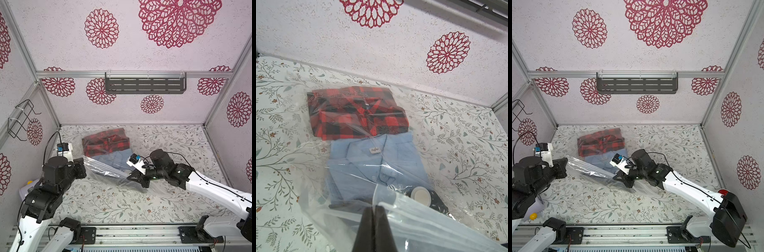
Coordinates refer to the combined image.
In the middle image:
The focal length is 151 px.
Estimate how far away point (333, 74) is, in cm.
58.5
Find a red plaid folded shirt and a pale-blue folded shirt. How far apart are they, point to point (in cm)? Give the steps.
Red plaid folded shirt: at (359, 115), depth ≈ 50.5 cm
Pale-blue folded shirt: at (377, 163), depth ≈ 42.6 cm
Difference in the image plane ≈ 14.7 cm
Depth difference = 50.5 - 42.6 = 7.9 cm
Total distance = sqrt(difference in the image plane^2 + depth difference^2) = sqrt(14.7^2 + 7.9^2) = 16.7 cm
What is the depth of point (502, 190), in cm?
52.2
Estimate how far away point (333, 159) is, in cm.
40.9
